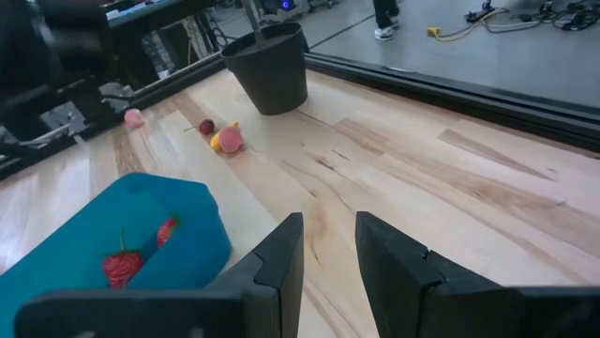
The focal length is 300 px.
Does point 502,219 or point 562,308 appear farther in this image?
point 502,219

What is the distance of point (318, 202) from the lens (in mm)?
292

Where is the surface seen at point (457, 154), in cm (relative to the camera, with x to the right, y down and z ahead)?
(14.8, -1.5, 28.7)

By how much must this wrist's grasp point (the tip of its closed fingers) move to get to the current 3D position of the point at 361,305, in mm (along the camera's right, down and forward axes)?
(30, 73, 96)

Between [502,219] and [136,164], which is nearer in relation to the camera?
[502,219]

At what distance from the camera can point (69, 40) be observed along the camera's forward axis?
219 millimetres

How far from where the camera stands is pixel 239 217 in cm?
30.7

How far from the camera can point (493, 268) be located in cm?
19.8

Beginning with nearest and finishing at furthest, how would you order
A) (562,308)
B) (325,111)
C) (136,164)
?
1. (562,308)
2. (325,111)
3. (136,164)

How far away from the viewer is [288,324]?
7.0 cm

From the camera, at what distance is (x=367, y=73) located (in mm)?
433

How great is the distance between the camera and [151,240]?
1.002 feet

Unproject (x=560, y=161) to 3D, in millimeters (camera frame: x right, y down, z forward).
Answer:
(212, -7, 246)

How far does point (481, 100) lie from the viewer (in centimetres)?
31.2

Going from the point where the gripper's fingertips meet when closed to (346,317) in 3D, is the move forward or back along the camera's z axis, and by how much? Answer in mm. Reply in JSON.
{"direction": "forward", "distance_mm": 93}

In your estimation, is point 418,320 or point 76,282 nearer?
point 418,320

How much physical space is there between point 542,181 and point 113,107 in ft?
2.373

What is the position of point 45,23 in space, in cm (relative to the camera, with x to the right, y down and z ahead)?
(-17.6, -10.1, 20.7)

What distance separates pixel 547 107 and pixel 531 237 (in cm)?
14.5

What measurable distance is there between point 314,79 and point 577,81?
1.893 metres

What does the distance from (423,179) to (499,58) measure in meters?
2.311

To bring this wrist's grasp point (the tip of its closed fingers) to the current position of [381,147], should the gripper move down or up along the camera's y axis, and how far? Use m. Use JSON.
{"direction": "up", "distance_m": 0.043}

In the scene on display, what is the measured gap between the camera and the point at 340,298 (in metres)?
0.213

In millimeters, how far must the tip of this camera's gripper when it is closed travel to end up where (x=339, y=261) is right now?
138

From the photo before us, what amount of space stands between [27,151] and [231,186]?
1.656 ft

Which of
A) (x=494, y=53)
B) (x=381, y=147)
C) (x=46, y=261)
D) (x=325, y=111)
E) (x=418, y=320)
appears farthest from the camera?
(x=494, y=53)

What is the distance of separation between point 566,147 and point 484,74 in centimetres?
205.5
